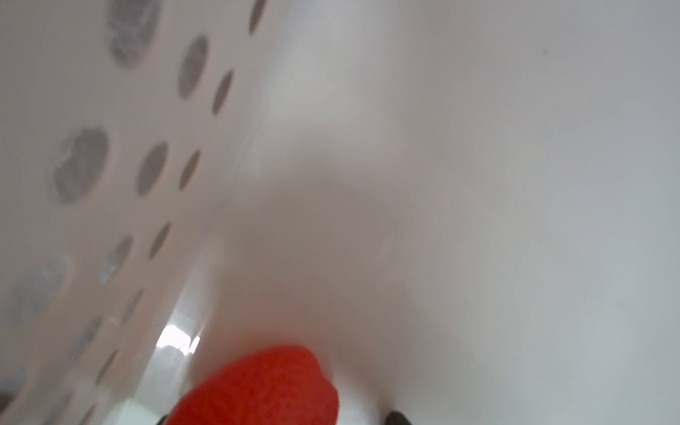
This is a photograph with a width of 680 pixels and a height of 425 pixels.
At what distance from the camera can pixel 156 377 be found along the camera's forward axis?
0.087 metres

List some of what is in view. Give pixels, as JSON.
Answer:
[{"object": "white basket", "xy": [18, 204]}]

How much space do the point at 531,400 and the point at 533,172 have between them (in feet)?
0.188

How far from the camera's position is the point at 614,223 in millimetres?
94

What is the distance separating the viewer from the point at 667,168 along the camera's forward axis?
93 mm

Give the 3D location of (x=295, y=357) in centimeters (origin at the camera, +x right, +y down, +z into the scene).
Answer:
(-1.2, 3.6, 8.6)

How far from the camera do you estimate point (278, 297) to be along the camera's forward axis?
0.289 ft

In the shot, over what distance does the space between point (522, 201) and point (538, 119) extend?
0.018m

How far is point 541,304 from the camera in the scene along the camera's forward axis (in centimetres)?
9.5

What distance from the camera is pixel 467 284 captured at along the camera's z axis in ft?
0.304

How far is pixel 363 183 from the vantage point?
87 millimetres

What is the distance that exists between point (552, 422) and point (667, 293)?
0.041 metres

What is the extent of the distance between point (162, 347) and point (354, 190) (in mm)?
66

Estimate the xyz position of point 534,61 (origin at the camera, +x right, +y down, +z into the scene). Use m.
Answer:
(0.042, -0.031, 0.088)

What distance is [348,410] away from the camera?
0.094 meters
